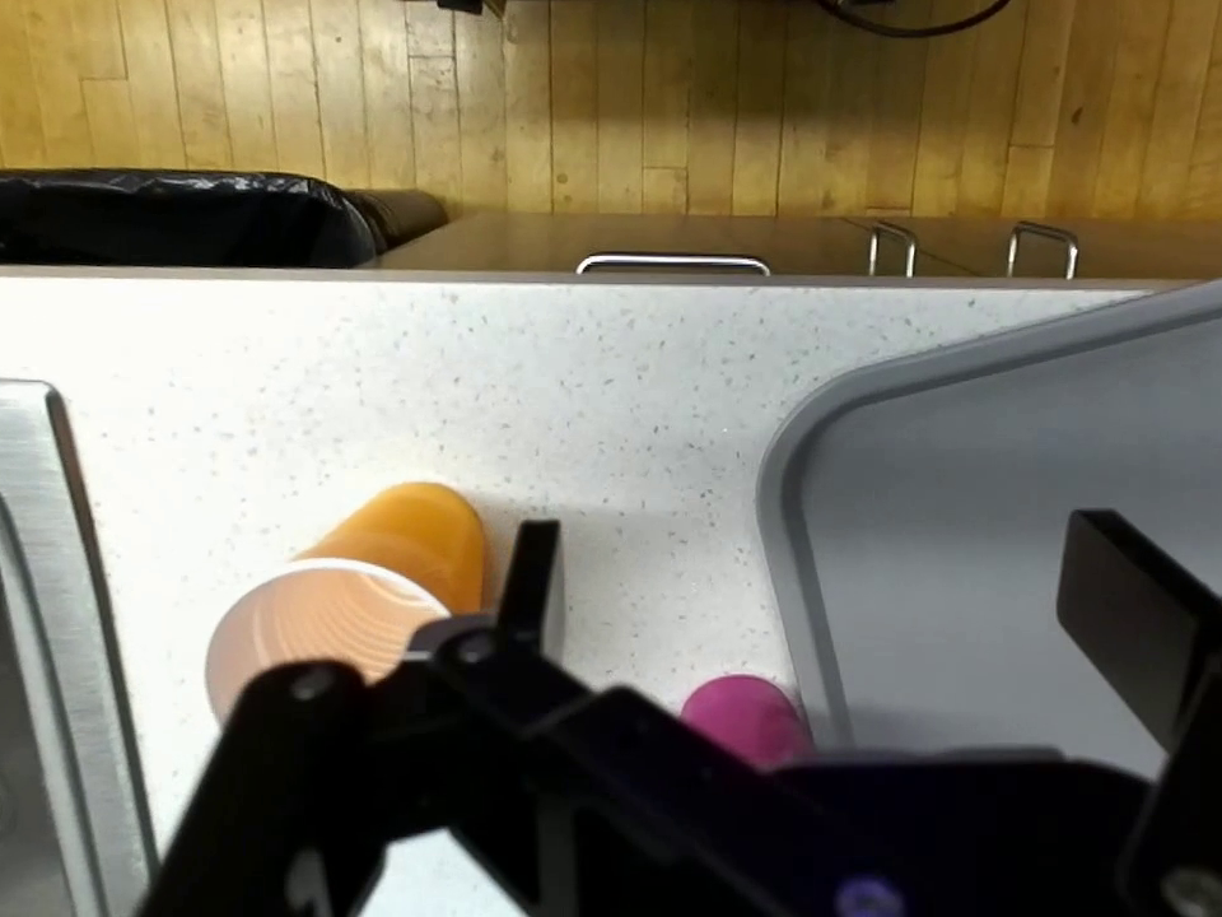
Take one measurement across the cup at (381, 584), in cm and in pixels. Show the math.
True size ≈ 12.7 cm
Edge pixels: (211, 701), (479, 518)
Size in the image = √((479 - 211)² + (701 - 518)²) = 325 px
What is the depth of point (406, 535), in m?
0.342
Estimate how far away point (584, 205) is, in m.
1.209
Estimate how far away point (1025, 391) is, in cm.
39.0
